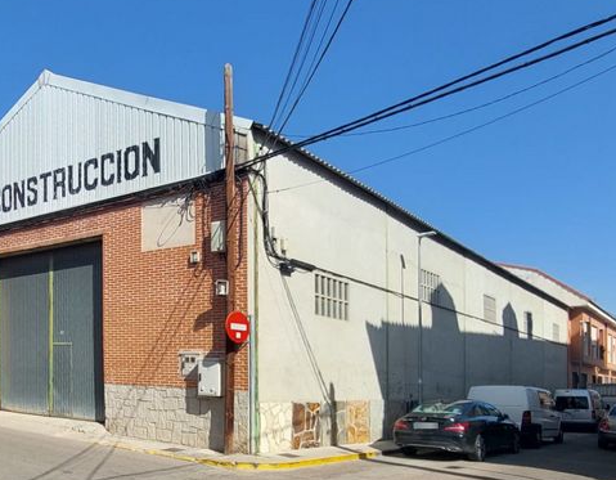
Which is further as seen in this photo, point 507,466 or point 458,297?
point 458,297

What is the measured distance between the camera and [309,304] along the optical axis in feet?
54.6

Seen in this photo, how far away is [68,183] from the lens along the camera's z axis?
60.2ft

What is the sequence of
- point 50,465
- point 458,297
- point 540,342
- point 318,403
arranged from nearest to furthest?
point 50,465 → point 318,403 → point 458,297 → point 540,342

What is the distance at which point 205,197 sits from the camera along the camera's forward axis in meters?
15.4

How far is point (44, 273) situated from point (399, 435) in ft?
37.2

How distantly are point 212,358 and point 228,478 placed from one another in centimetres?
378

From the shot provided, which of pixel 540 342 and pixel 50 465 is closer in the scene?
pixel 50 465

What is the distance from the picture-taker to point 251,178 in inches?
583

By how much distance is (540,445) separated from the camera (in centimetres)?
2047

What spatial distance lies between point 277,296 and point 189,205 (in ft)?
9.88

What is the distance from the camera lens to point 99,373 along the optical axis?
17470 millimetres

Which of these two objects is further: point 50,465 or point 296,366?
point 296,366

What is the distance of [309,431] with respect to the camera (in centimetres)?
1585

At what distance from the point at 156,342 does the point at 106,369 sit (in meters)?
2.00

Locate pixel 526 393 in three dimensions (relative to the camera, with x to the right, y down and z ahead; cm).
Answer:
(659, 464, 2002)

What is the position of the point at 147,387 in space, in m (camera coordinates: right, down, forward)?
(-3.94, 3.63, 15.80)

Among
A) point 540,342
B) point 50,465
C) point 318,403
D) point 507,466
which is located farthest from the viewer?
point 540,342

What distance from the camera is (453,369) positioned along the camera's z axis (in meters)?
27.6

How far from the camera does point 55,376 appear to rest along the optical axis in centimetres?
1850

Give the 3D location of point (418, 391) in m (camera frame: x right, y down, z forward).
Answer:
(3.87, 5.34, 23.05)

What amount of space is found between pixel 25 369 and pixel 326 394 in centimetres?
941

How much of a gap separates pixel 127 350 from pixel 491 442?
359 inches
